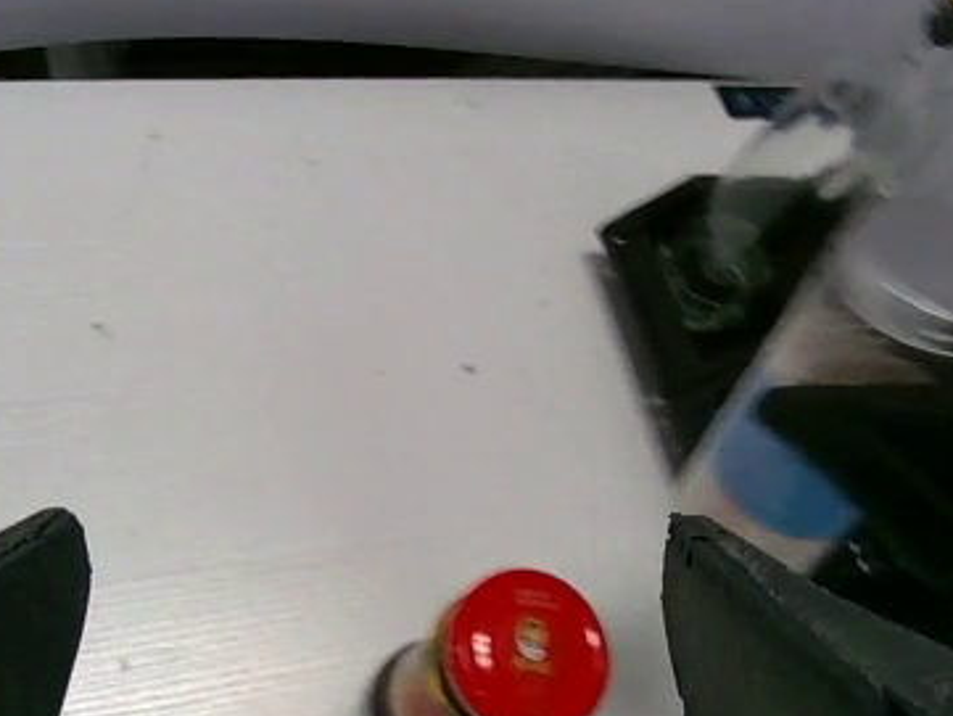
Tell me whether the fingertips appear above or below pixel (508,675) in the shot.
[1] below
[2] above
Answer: [2] above
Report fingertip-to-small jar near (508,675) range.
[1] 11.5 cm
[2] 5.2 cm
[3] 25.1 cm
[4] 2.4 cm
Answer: [3] 25.1 cm
